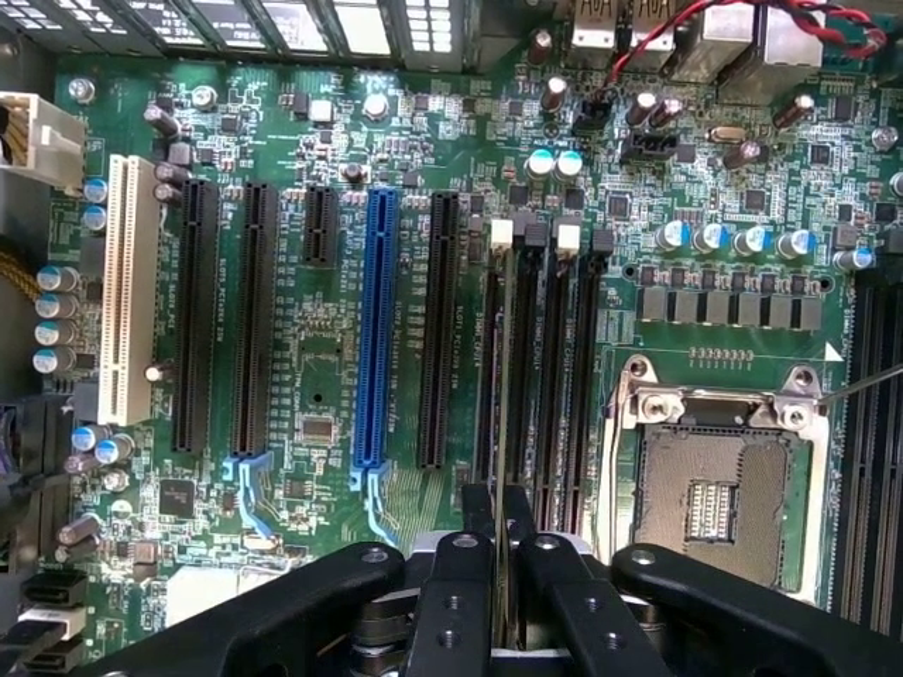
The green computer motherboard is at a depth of 19 cm.
